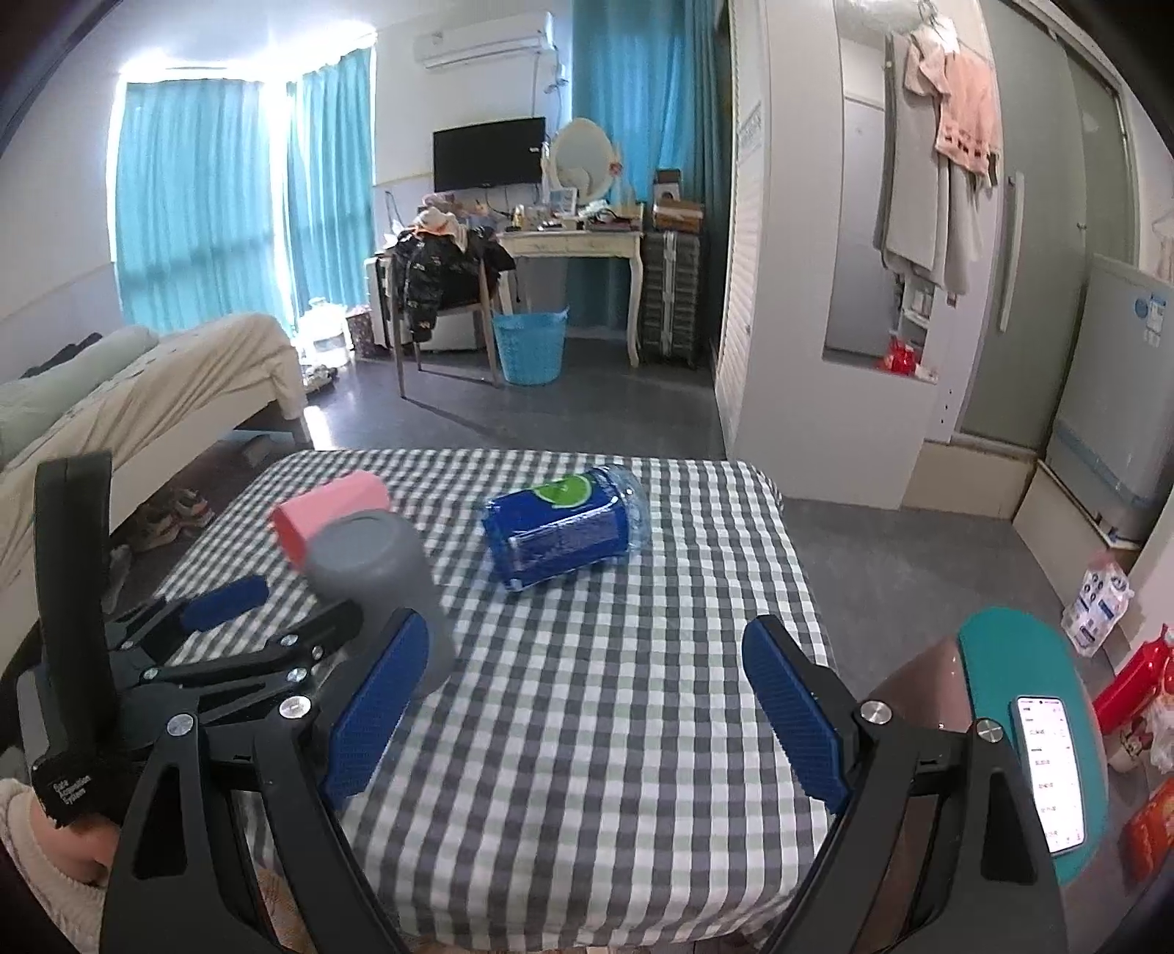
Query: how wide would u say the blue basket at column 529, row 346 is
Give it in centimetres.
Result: About 31.0 cm.
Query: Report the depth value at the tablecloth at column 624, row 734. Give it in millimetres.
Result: About 228 mm.
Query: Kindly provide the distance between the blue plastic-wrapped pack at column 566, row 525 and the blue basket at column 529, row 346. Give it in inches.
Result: About 71.4 in.
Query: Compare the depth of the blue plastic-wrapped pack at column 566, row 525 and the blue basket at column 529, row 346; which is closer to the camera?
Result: The blue plastic-wrapped pack.
